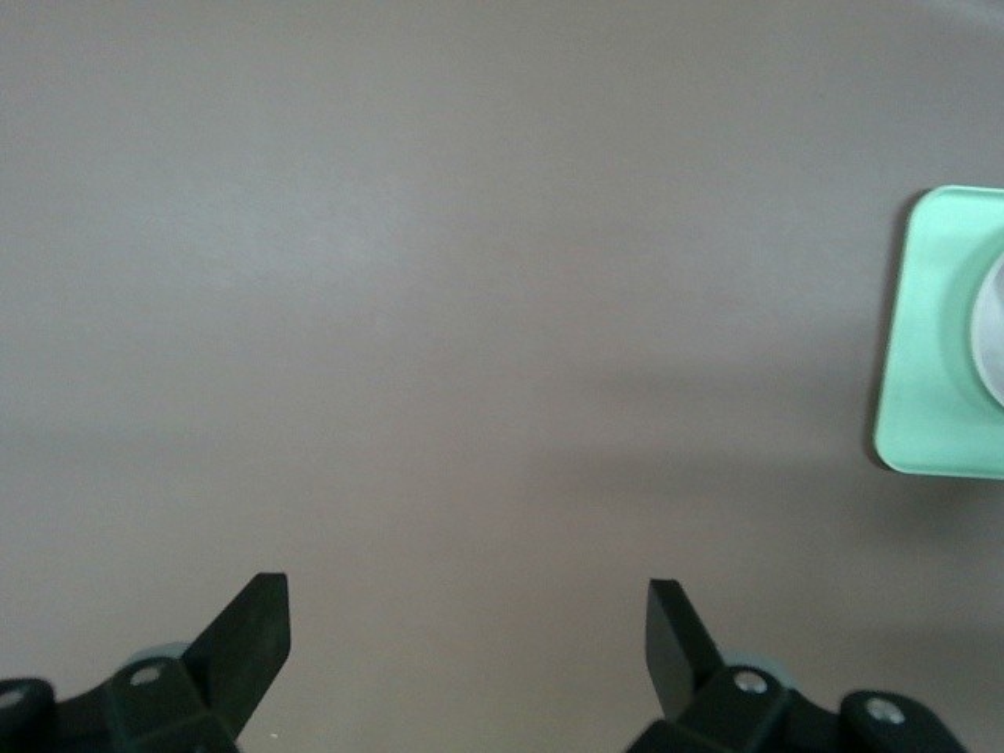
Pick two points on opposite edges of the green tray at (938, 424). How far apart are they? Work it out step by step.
Physical size ≈ 26.8 cm
Edge pixels: (939, 189), (939, 474)
Size in the image = 474 − 189 = 285 px
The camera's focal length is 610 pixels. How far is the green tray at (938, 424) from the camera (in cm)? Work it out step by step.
Depth = focal length × physical size / size in the image = 610 × 26.8 / 285 = 57.4 cm
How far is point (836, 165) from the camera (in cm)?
54.5
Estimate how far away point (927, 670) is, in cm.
61.0
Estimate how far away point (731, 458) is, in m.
0.58
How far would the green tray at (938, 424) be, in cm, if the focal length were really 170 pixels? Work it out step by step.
Depth = focal length × physical size / size in the image = 170 × 26.8 / 285 = 16.0 cm
